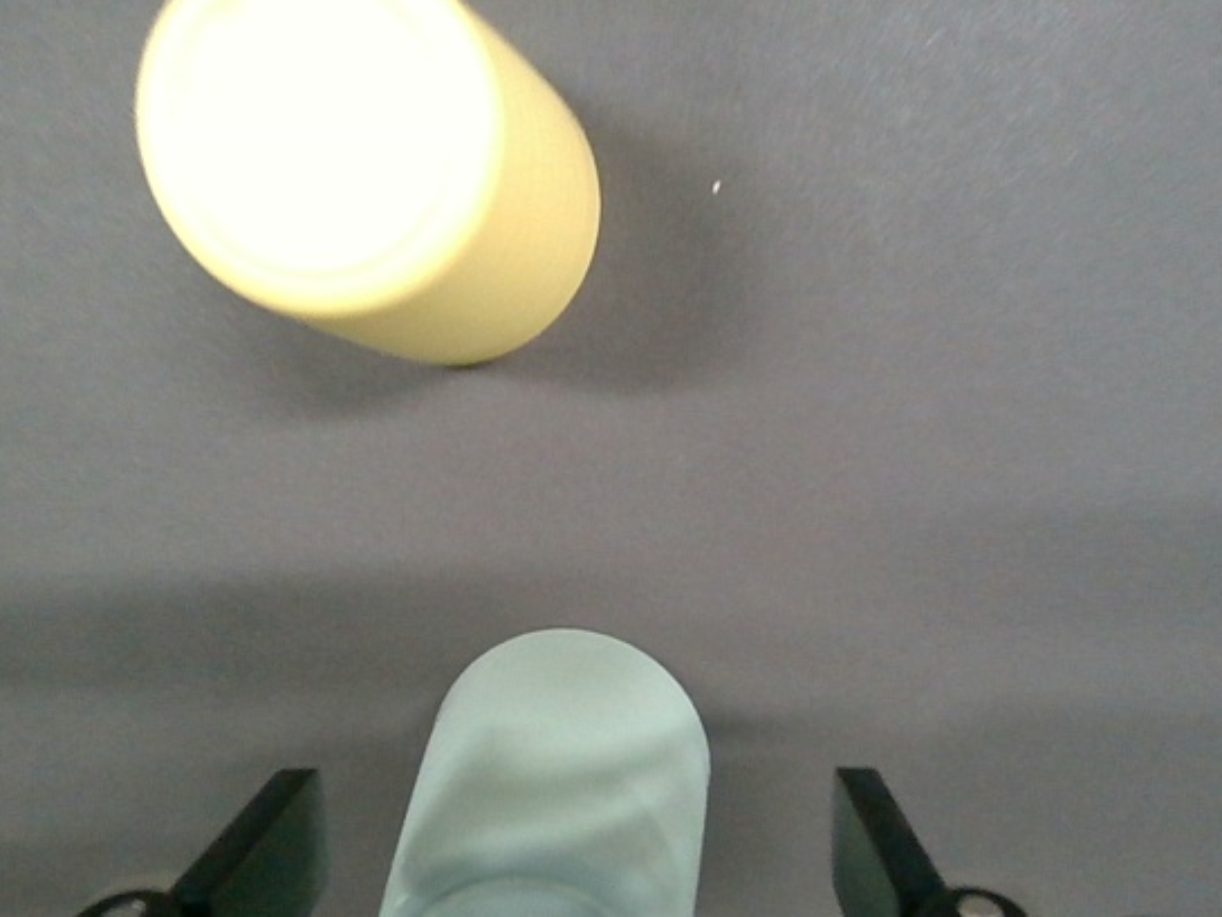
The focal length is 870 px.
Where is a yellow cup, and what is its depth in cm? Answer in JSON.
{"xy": [366, 164], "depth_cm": 12.4}
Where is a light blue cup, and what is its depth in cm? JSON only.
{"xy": [539, 895], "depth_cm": 14.7}
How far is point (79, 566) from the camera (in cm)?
22.6
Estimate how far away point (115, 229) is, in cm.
21.1
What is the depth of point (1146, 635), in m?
0.225
